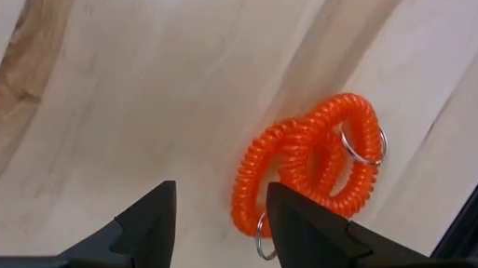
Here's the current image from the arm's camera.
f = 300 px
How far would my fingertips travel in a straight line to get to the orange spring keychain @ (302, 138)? Around 36 mm
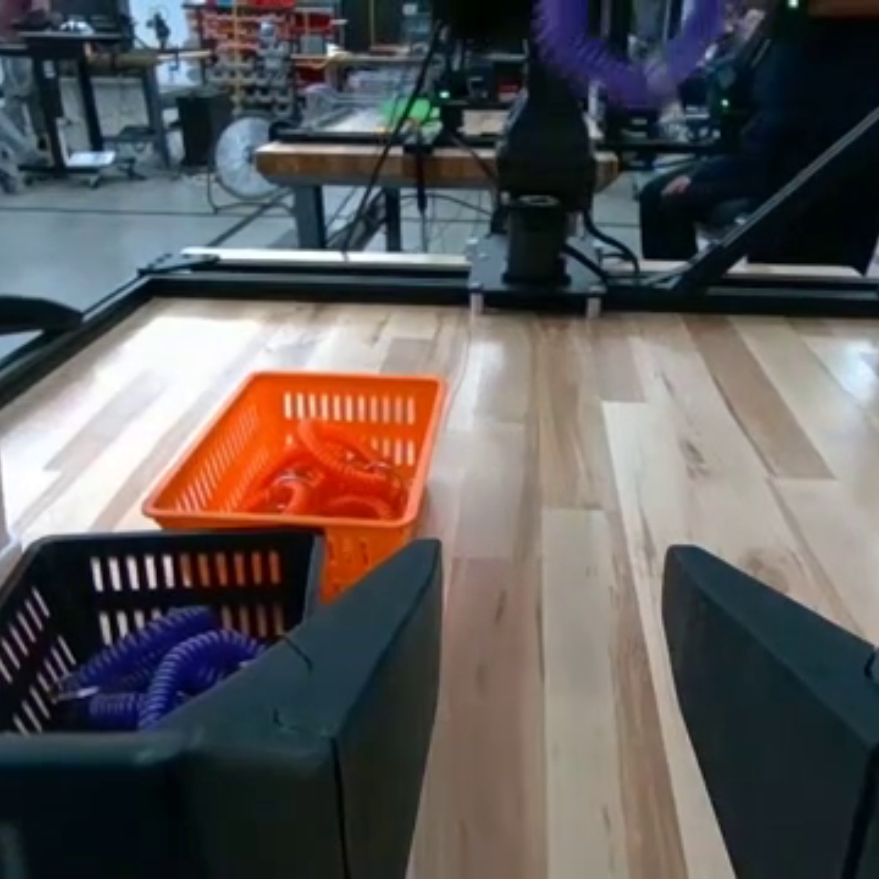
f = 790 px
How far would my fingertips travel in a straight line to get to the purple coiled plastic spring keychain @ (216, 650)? Around 199 mm
